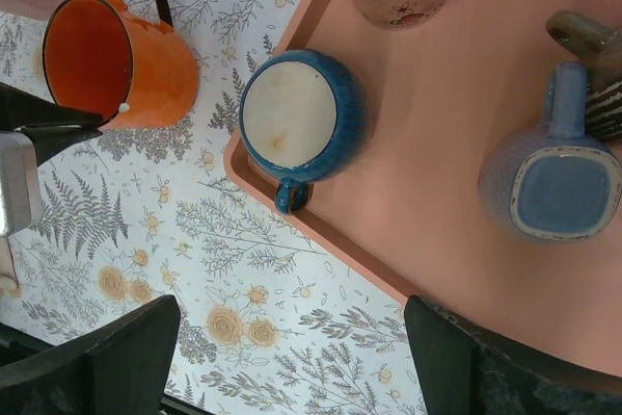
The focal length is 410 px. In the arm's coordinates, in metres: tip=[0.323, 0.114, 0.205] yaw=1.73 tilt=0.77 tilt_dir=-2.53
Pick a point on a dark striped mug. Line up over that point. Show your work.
Dark striped mug: pixel (591, 41)
Where the gripper would land: (382, 237)
Gap right in the image ≈ 0.110 m
Gap up in the image ≈ 0.114 m
Image right, in the arm's axes = (cos(yaw), sin(yaw)) = (cos(1.73), sin(1.73)) = (-0.159, 0.987)
Image up, in the arm's axes = (-sin(yaw), cos(yaw)) = (-0.987, -0.159)
Move = gap right × image right + gap up × image up = 0.110 × (-0.159, 0.987) + 0.114 × (-0.987, -0.159) = (-0.130, 0.090) m
Goal = tip + move = (0.323, 0.114) + (-0.130, 0.090) = (0.193, 0.204) m
Length of the move = √((-0.130)² + 0.090²) = 0.158 m
Lined up already (within 0.02 m)? 0.158 ≥ 0.02, so no
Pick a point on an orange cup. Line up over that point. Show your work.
Orange cup: pixel (115, 65)
Where the gripper would land: (382, 237)
Gap right in the image ≈ -0.230 m
Gap up in the image ≈ 0.143 m
Image right, in the arm's axes = (cos(yaw), sin(yaw)) = (cos(1.73), sin(1.73)) = (-0.159, 0.987)
Image up, in the arm's axes = (-sin(yaw), cos(yaw)) = (-0.987, -0.159)
Move = gap right × image right + gap up × image up = -0.230 × (-0.159, 0.987) + 0.143 × (-0.987, -0.159) = (-0.105, -0.250) m
Goal = tip + move = (0.323, 0.114) + (-0.105, -0.250) = (0.218, -0.136) m
Length of the move = √((-0.105)² + (-0.250)²) = 0.271 m
Lined up already (within 0.02 m)? 0.271 ≥ 0.02, so no
